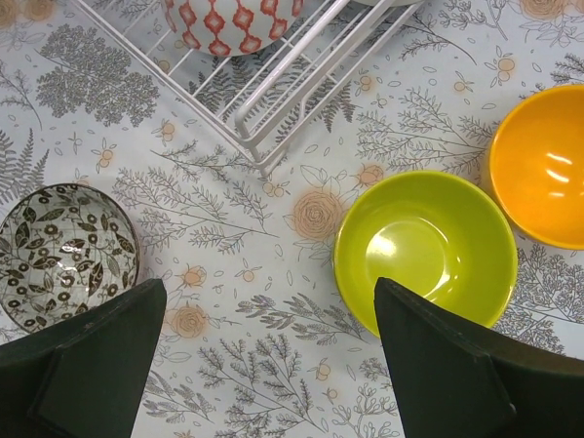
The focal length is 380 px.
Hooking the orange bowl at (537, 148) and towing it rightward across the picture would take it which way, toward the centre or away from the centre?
Away from the centre
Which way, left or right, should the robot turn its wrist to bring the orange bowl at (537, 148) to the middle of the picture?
Right
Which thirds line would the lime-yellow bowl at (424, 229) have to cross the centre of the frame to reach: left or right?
Left
